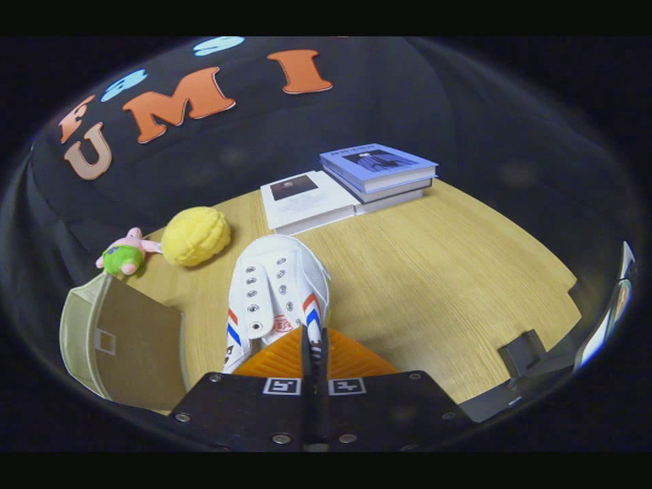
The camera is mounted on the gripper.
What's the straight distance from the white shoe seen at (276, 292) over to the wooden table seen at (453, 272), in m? Estimated: 0.213 m.
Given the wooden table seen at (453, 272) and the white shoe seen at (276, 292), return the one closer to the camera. the white shoe
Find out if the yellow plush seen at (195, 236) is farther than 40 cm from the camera nope
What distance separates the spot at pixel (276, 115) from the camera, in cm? 41.7 cm or so.
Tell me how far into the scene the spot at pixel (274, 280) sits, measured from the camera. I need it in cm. Looks like 13.3 cm.
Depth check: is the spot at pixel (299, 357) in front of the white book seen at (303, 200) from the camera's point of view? yep
